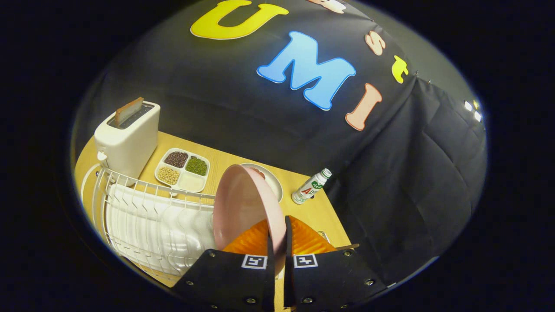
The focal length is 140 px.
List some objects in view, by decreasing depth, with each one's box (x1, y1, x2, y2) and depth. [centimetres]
1. yellow letter: [345, 83, 382, 131]; 63.9 cm
2. white divided plate: [242, 163, 283, 202]; 55.2 cm
3. white bottle: [291, 169, 332, 205]; 49.2 cm
4. blue letter: [257, 31, 356, 110]; 43.0 cm
5. white divided plate: [154, 148, 210, 193]; 33.3 cm

